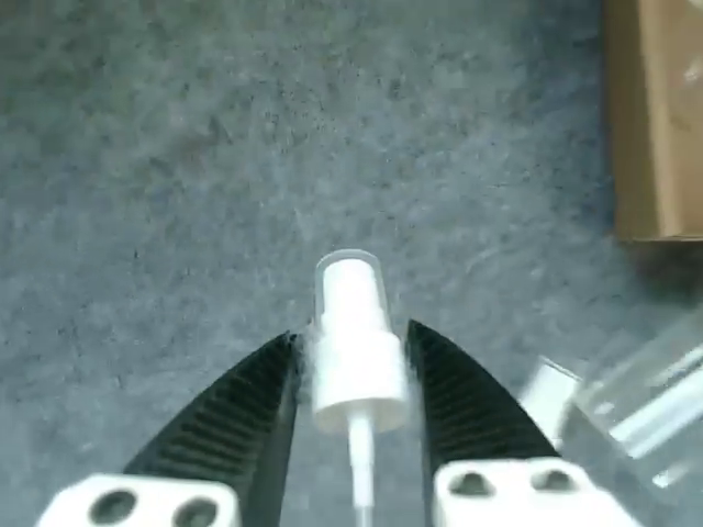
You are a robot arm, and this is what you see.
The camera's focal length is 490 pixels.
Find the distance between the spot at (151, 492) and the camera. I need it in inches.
2.9
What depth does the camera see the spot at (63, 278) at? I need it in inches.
9.3
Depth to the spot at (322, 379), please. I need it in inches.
4.4
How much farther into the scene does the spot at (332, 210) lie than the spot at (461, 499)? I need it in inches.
5.4
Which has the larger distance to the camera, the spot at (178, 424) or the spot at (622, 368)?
spot at (622, 368)
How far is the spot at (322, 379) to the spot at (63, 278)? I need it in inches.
7.1
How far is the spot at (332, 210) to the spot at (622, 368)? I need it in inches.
5.2
